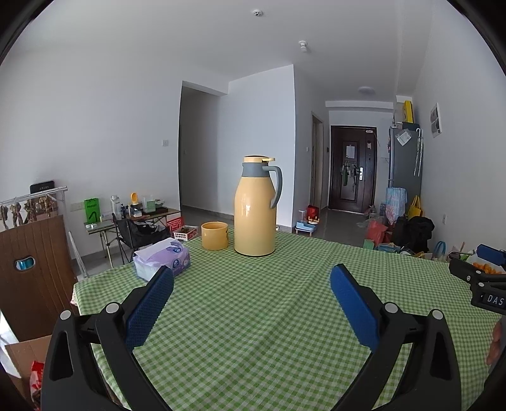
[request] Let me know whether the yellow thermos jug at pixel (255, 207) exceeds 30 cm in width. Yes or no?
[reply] No
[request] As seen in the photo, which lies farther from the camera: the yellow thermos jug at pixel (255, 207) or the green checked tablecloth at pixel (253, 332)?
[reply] The yellow thermos jug
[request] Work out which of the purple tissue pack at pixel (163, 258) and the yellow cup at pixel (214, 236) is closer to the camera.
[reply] The purple tissue pack
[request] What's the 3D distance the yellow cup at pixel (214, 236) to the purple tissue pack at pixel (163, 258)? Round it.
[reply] About 21 cm
